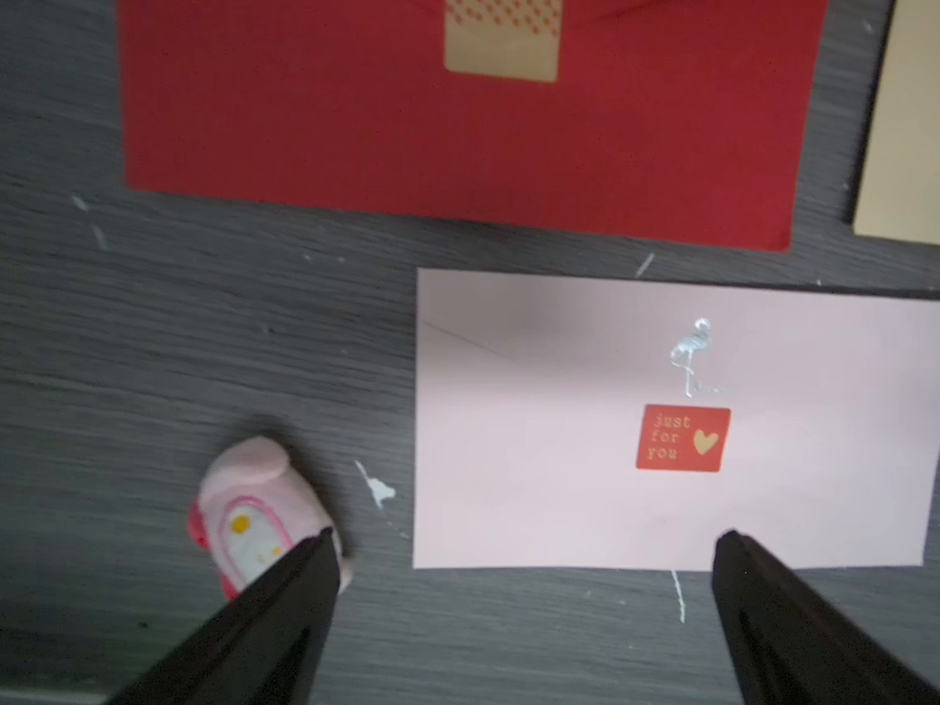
Which side of the red envelope located at (x=292, y=94) needs a block so the pale pink paper envelope located at (x=546, y=367) can't slide sideways into it, left or right, from the camera's view?
right
If this photo were flipped upside down, would the red envelope located at (x=292, y=94) appear above the pale pink paper envelope located at (x=546, y=367)?
no
Suppose the frame gets spun around a half turn. Would the pale pink paper envelope located at (x=546, y=367) then be to the right or left of the red envelope located at (x=292, y=94)?
left
